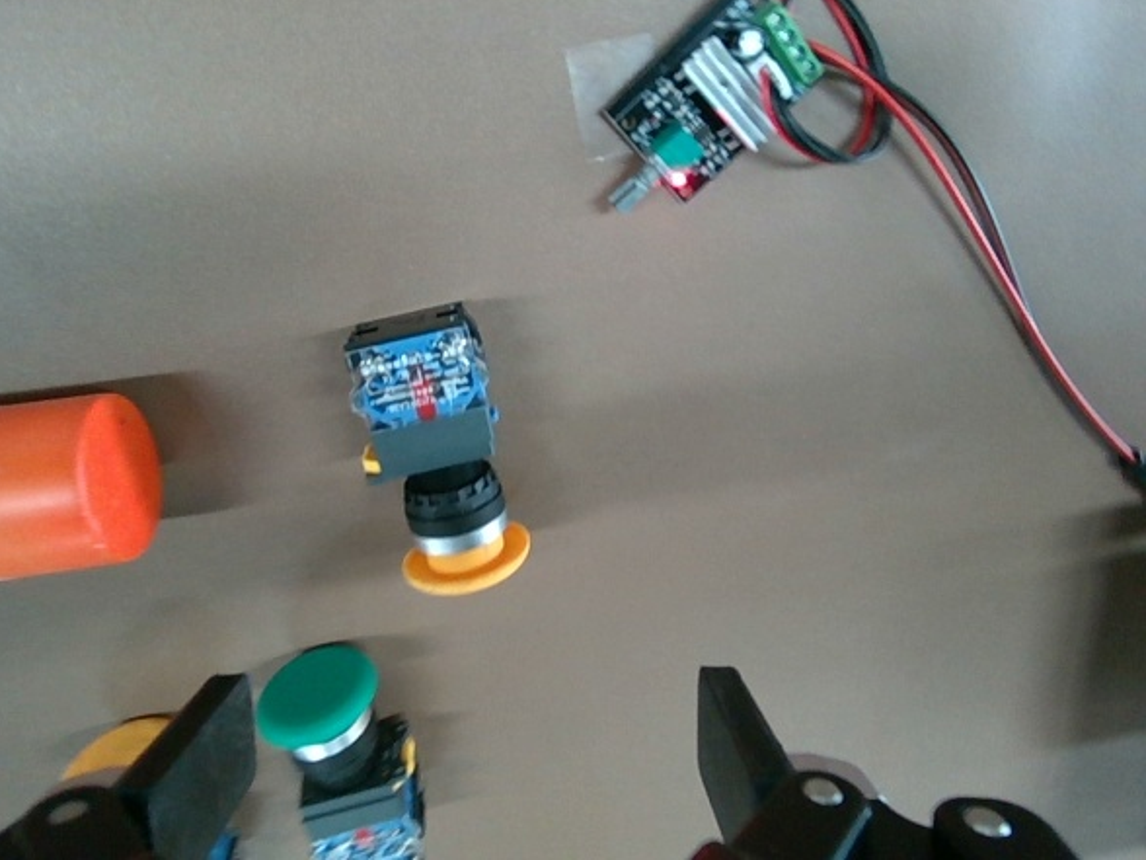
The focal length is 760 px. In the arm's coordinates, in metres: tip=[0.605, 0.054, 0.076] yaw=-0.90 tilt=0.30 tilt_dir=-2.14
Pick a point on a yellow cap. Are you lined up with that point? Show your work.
Yellow cap: pixel (447, 576)
Going straight down, the gripper lands at: (472, 549)
Error right in the picture ≈ -0.008 m
Error up in the picture ≈ -0.009 m
Picture right, in the arm's axes = (cos(yaw), sin(yaw)) = (cos(-0.90), sin(-0.90)) = (0.622, -0.783)
Picture up, in the arm's axes = (-sin(yaw), cos(yaw)) = (0.783, 0.622)
Move = error right × picture right + error up × picture up = -0.008 × (0.622, -0.783) + (-0.009) × (0.783, 0.622) = (-0.012, 0.001) m
Goal = tip + move = (0.605, 0.054) + (-0.012, 0.001) = (0.593, 0.055) m
Distance to move = √((-0.012)² + 0.001²) = 0.012 m
Lined up (within 0.02 m)? 0.012 < 0.02, so yes
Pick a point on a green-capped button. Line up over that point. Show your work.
Green-capped button: pixel (320, 693)
Going straight down, the gripper lands at: (472, 549)
Error right in the picture ≈ -0.051 m
Error up in the picture ≈ -0.055 m
Picture right, in the arm's axes = (cos(yaw), sin(yaw)) = (cos(-0.90), sin(-0.90)) = (0.622, -0.783)
Picture up, in the arm's axes = (-sin(yaw), cos(yaw)) = (0.783, 0.622)
Move = error right × picture right + error up × picture up = -0.051 × (0.622, -0.783) + (-0.055) × (0.783, 0.622) = (-0.075, 0.006) m
Goal = tip + move = (0.605, 0.054) + (-0.075, 0.006) = (0.530, 0.060) m
Distance to move = √((-0.075)² + 0.006²) = 0.075 m
Lined up already (within 0.02 m)? 0.075 ≥ 0.02, so no
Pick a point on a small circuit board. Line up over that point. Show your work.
Small circuit board: pixel (688, 114)
Going straight down, the gripper lands at: (472, 549)
Error right in the picture ≈ 0.064 m
Error up in the picture ≈ 0.115 m
Picture right, in the arm's axes = (cos(yaw), sin(yaw)) = (cos(-0.90), sin(-0.90)) = (0.622, -0.783)
Picture up, in the arm's axes = (-sin(yaw), cos(yaw)) = (0.783, 0.622)
Move = error right × picture right + error up × picture up = 0.064 × (0.622, -0.783) + 0.115 × (0.783, 0.622) = (0.130, 0.021) m
Goal = tip + move = (0.605, 0.054) + (0.130, 0.021) = (0.735, 0.075) m
Distance to move = √(0.130² + 0.021²) = 0.132 m
Lined up already (within 0.02 m)? 0.132 ≥ 0.02, so no
